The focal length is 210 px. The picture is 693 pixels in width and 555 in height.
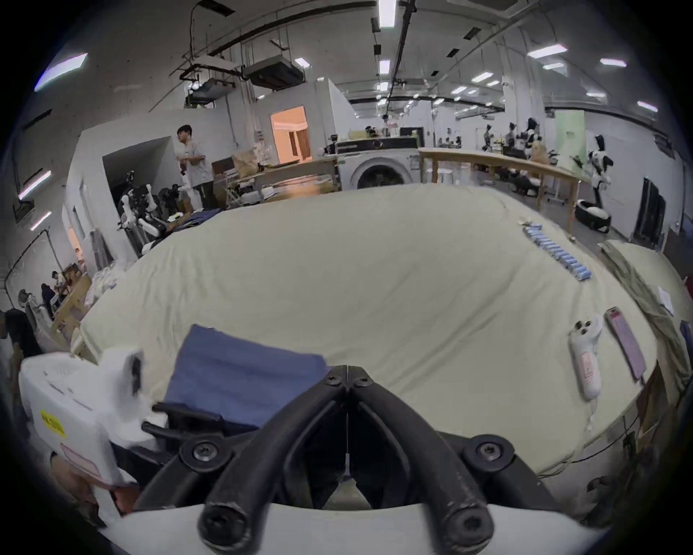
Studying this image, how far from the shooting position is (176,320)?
343mm

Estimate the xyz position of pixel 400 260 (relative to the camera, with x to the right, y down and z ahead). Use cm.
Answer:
(11.0, -3.6, 40.7)

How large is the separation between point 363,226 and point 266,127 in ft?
22.085

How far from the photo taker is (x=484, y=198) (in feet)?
2.353

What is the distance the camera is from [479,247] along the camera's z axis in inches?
16.07

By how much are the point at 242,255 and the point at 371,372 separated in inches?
19.22

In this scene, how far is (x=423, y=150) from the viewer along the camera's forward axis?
1.215 metres

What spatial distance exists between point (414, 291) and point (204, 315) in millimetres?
404

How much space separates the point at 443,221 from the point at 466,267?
237 mm

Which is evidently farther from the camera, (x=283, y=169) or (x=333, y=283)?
(x=283, y=169)

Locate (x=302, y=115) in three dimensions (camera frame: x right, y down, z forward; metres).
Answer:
(-1.321, -4.888, 4.834)

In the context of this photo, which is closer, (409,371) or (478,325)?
(409,371)

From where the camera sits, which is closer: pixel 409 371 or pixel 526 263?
pixel 409 371

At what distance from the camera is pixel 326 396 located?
0.081 meters

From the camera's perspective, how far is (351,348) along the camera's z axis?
10.08 inches

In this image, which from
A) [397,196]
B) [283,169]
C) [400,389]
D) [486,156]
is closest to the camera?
[400,389]

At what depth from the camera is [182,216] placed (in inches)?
99.88

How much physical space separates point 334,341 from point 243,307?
0.199 m

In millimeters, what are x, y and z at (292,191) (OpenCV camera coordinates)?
(-591, -936, 2058)

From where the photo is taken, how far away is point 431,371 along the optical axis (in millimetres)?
211

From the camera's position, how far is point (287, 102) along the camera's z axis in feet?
14.661

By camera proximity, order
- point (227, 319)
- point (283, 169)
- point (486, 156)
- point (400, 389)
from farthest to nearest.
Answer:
point (283, 169), point (486, 156), point (227, 319), point (400, 389)

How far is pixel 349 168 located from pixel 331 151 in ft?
4.941
